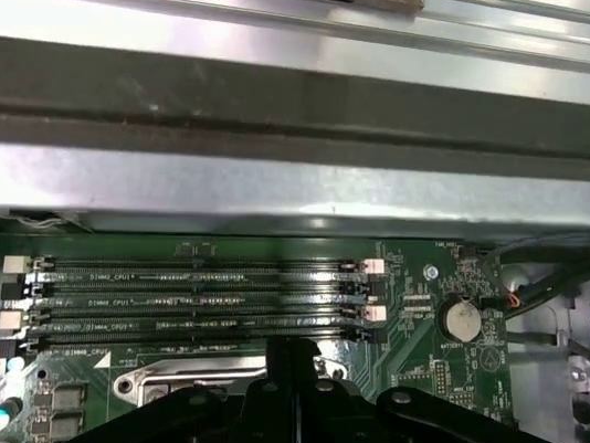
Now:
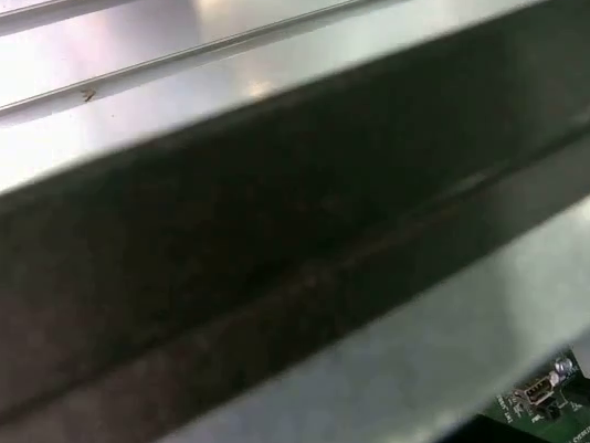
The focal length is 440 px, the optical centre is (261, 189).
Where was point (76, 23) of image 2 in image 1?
[228, 28]
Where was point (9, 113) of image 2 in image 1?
hidden
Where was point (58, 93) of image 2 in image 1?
hidden
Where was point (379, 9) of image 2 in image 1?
hidden
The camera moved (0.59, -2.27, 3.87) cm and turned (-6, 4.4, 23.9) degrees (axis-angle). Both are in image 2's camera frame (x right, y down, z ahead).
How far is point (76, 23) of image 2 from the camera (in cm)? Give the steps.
Match in image 1: (228, 28)
Lens distortion: small
Without the rotation = (228, 28) rotated by (6, -4.4, -23.9) degrees = (116, 8)
Shift in x = 116 - 76 = 40 px
Pixels from centre = 116 - 261 = -145 px
Depth = (focal length × move right - pixels from centre × move ahead) / shift = (440 × 0.59 - (-145) × 3.87) / 40 = (259.6 - (-561.15)) / 40 = 820.75 / 40 = 20.5 cm
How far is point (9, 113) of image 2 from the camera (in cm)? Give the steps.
Match in image 1: hidden, so can't triangulate
Estimated depth ≈ 18.5 cm
